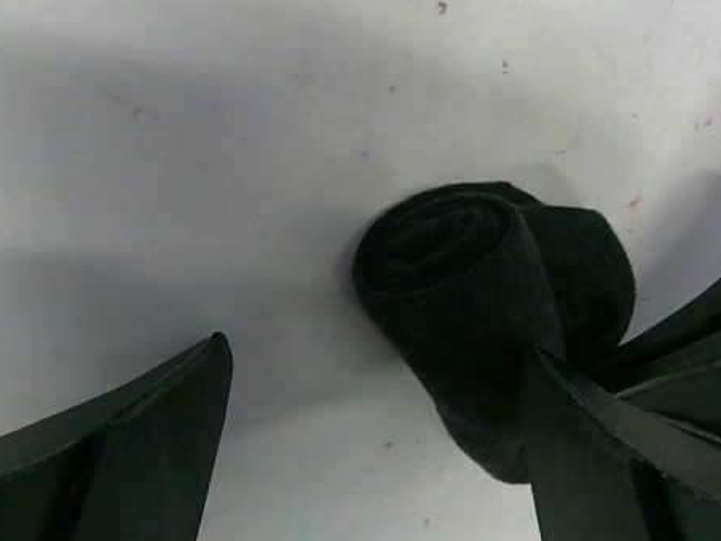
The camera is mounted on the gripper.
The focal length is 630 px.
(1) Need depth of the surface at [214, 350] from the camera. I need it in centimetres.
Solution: 13.7
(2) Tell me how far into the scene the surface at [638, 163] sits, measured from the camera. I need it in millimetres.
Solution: 206
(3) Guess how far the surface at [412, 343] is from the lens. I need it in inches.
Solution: 6.2
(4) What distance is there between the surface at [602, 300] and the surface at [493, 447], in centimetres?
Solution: 5.7
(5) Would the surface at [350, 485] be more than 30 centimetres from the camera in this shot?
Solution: No
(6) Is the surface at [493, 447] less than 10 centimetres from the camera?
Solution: No
